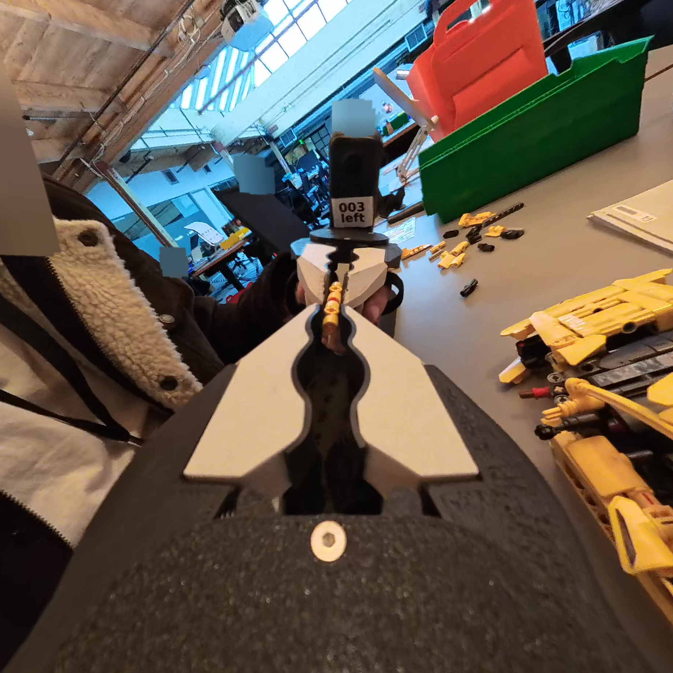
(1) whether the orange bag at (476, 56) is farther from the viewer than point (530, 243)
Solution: yes
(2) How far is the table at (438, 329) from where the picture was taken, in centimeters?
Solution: 30.5 cm
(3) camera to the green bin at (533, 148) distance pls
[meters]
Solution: 0.430 m
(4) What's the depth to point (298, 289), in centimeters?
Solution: 23.3 cm
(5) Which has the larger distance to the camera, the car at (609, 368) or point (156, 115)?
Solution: point (156, 115)
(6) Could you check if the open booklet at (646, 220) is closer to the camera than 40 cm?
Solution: yes
